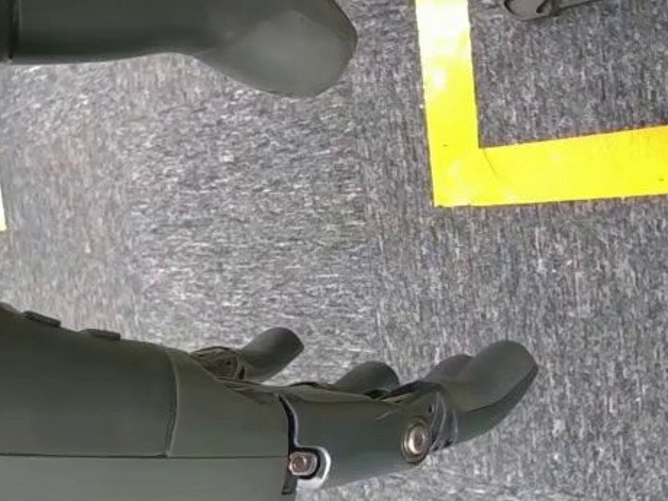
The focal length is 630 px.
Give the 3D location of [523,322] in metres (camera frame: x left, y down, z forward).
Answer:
(-0.205, 0.078, 0.666)

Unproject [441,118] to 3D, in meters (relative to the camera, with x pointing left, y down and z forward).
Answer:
(-0.120, -0.148, 0.694)

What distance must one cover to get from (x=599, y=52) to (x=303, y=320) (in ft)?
1.659

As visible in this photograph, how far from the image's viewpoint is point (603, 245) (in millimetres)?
600

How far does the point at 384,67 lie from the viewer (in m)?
0.731

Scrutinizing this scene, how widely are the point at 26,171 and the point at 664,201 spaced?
1.230 metres

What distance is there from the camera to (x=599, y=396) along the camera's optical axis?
0.622 metres

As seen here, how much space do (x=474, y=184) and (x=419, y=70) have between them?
14.5cm

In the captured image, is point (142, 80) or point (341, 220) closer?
point (341, 220)

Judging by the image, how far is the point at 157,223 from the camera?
3.488 feet

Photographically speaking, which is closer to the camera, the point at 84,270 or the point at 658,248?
the point at 658,248

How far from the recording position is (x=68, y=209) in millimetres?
1243

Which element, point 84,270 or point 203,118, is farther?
point 84,270

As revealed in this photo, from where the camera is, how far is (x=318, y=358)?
2.848ft

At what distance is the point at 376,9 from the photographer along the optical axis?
2.386ft

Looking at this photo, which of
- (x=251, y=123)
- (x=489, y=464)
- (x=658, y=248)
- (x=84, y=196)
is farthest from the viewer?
(x=84, y=196)

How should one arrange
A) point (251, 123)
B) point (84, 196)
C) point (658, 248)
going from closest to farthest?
point (658, 248)
point (251, 123)
point (84, 196)

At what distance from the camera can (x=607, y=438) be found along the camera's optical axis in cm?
62.2

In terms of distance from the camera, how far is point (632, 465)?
0.610 m

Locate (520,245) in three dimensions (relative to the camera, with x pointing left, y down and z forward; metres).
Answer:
(-0.199, -0.005, 0.655)

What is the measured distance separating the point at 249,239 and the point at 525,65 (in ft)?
1.532

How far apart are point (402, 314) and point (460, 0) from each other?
0.365 m

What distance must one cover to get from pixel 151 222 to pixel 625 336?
0.774m
